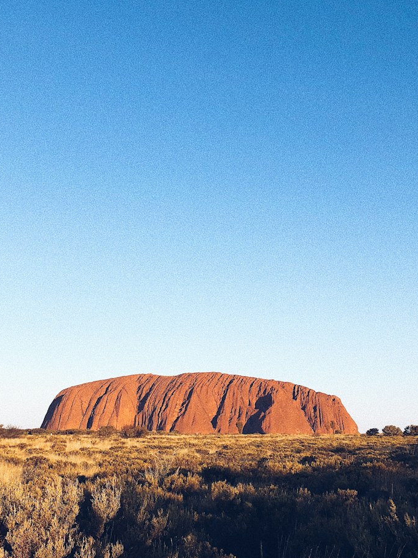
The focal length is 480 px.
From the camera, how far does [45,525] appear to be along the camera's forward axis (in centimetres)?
629

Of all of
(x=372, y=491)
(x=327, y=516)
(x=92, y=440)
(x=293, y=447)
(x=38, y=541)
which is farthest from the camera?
(x=92, y=440)

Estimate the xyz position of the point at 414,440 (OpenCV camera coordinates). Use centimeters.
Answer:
(1446, 1133, 3501)

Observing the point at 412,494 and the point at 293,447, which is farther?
the point at 293,447

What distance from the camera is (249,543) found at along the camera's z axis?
7.74 meters

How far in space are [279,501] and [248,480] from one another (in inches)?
156

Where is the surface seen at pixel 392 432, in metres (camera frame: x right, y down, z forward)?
(19.86, 16.53, 53.61)

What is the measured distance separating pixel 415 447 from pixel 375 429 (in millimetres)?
37185

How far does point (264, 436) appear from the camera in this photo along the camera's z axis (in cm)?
5273

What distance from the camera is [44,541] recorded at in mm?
5954

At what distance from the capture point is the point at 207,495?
991 centimetres

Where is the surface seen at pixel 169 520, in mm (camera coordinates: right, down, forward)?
(-615, 3688, 7658)

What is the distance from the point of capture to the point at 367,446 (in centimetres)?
2726

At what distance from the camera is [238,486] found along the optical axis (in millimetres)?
10007

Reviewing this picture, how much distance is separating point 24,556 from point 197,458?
13994mm

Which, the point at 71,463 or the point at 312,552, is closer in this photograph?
the point at 312,552

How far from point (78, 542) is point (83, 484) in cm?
431

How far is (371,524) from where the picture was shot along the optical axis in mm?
7327

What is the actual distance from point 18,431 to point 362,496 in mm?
46114

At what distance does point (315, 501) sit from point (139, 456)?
43.2ft

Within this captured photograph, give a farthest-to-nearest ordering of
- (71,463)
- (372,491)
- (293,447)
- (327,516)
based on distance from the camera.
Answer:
(293,447) > (71,463) > (372,491) > (327,516)

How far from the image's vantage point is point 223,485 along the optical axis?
1070 cm

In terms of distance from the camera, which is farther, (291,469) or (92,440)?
(92,440)
